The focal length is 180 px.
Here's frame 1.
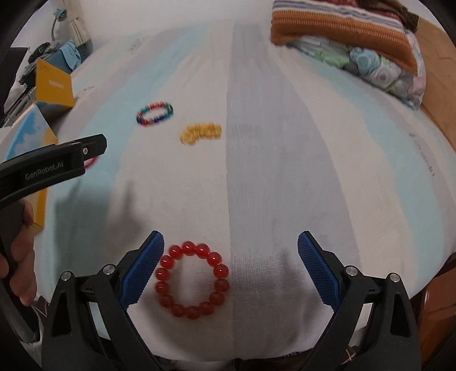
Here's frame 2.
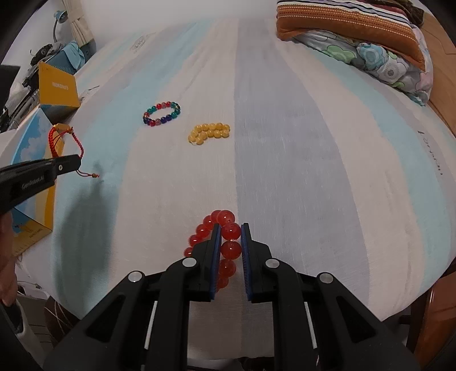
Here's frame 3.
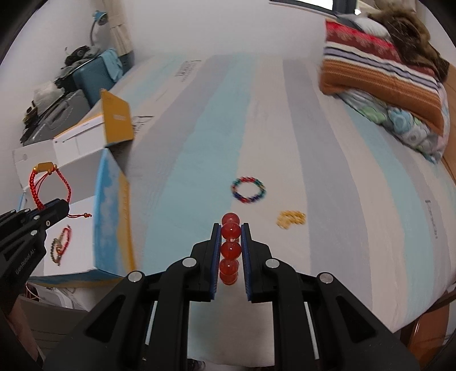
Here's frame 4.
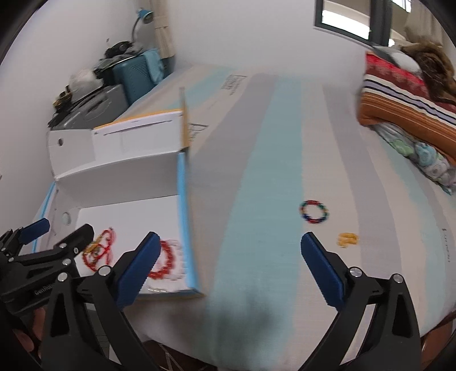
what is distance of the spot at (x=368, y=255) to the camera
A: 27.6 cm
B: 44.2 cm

A

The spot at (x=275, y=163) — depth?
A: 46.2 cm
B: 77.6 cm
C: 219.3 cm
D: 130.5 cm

A

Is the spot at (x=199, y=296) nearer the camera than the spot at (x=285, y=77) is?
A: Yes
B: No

A

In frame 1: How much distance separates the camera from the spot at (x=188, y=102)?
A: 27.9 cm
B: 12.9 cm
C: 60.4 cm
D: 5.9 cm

A

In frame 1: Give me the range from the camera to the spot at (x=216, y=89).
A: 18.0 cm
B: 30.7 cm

B

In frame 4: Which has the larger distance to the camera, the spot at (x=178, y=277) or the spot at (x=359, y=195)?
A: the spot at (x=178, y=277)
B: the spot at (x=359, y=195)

B

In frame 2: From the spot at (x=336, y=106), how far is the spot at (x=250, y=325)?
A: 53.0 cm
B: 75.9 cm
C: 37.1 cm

C

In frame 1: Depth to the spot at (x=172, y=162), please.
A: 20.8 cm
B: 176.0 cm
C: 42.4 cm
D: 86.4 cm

A

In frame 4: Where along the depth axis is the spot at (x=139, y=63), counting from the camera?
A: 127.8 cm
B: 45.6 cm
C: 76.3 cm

C

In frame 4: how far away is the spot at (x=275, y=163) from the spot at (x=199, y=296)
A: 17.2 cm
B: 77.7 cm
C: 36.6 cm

C

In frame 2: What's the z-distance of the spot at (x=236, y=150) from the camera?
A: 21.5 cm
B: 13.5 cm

A

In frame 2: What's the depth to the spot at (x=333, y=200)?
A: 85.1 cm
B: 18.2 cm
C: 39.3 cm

B

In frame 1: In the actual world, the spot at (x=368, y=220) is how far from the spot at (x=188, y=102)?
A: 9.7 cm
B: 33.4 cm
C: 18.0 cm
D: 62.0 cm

B

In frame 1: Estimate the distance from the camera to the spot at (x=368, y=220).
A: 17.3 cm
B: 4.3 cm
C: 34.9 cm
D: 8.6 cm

A

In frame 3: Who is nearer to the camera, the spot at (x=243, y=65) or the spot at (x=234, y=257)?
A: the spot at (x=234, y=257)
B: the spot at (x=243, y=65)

A

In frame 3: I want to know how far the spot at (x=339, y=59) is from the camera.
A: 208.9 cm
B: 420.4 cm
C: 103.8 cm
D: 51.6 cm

D

